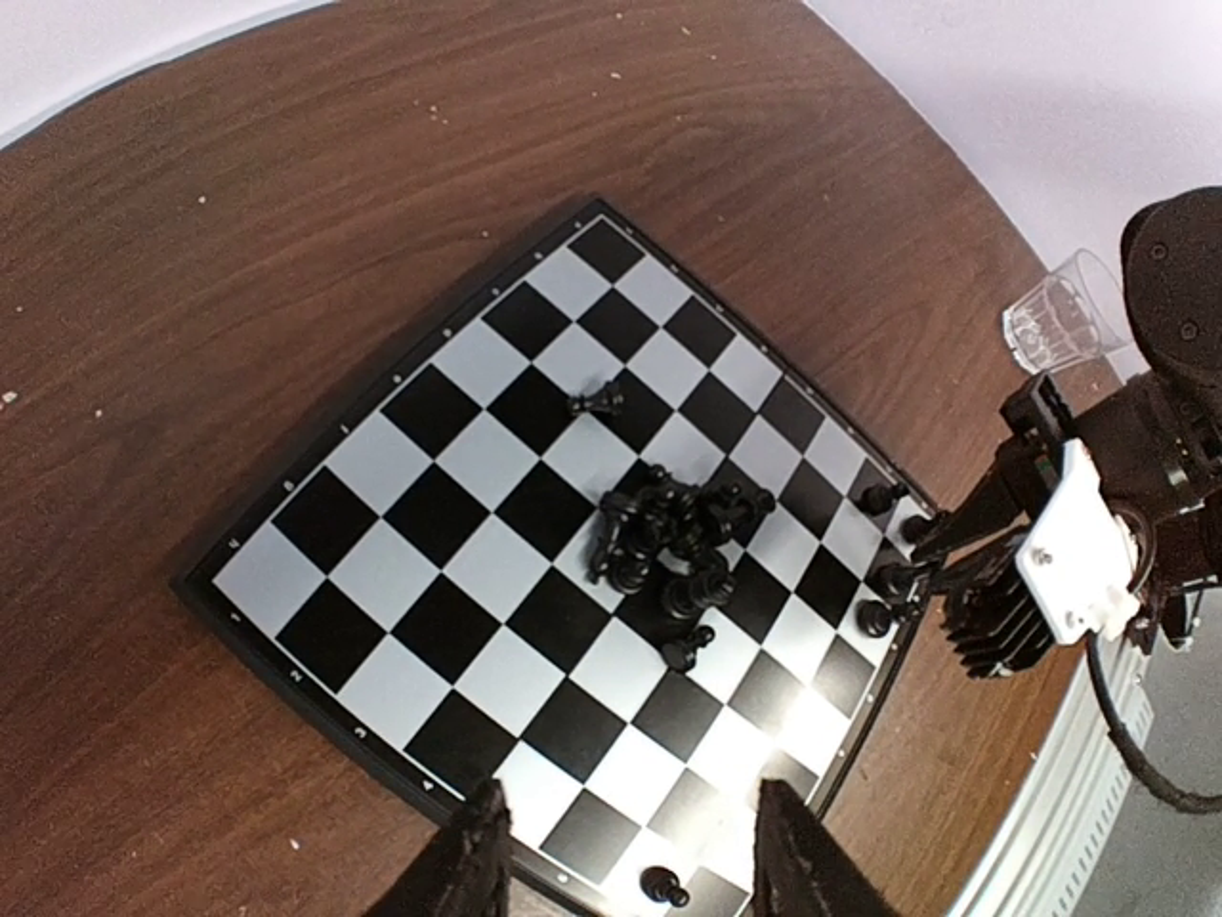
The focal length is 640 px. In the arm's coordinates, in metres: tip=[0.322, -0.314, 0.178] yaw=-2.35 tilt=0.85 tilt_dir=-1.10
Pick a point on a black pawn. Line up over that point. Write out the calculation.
Black pawn: at (659, 883)
Where the gripper would land: (500, 751)
Error right in the picture ≈ 0.065 m
Error up in the picture ≈ -0.056 m
Picture right, in the arm's axes = (cos(yaw), sin(yaw)) = (cos(-2.35), sin(-2.35)) = (-0.703, -0.711)
Picture up, in the arm's axes = (-sin(yaw), cos(yaw)) = (0.711, -0.703)
Move = error right × picture right + error up × picture up = 0.065 × (-0.703, -0.711) + (-0.056) × (0.711, -0.703) = (-0.086, -0.007) m
New position = tip + move = (0.322, -0.314) + (-0.086, -0.007) = (0.236, -0.321) m
Distance to move = √((-0.086)² + (-0.007)²) = 0.086 m
Lined up to begin with (within 0.02 m)? 0.086 ≥ 0.02, so no
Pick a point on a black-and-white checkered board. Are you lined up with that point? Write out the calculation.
Black-and-white checkered board: at (405, 591)
Where the gripper would land: (500, 751)
Error right in the picture ≈ -0.040 m
Error up in the picture ≈ 0.059 m
Picture right, in the arm's axes = (cos(yaw), sin(yaw)) = (cos(-2.35), sin(-2.35)) = (-0.703, -0.711)
Picture up, in the arm's axes = (-sin(yaw), cos(yaw)) = (0.711, -0.703)
Move = error right × picture right + error up × picture up = -0.040 × (-0.703, -0.711) + 0.059 × (0.711, -0.703) = (0.070, -0.013) m
New position = tip + move = (0.322, -0.314) + (0.070, -0.013) = (0.392, -0.327) m
Distance to move = √(0.070² + (-0.013)²) = 0.071 m
Lined up (within 0.02 m)? 0.071 ≥ 0.02, so no
